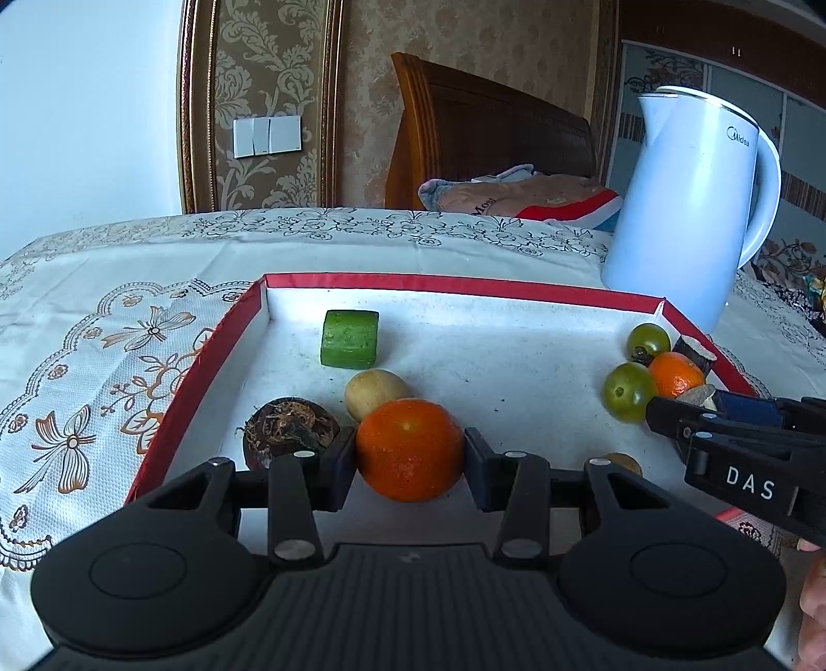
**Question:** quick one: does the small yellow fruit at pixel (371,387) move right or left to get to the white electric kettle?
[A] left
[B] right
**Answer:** [B] right

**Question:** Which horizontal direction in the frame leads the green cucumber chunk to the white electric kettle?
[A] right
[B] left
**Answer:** [A] right

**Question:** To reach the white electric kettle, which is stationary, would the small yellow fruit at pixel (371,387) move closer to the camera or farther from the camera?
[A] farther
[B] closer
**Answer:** [A] farther

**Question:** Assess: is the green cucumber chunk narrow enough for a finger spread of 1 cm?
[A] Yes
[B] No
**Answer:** [B] No

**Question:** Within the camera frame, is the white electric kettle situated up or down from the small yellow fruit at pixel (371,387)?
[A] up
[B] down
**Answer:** [A] up

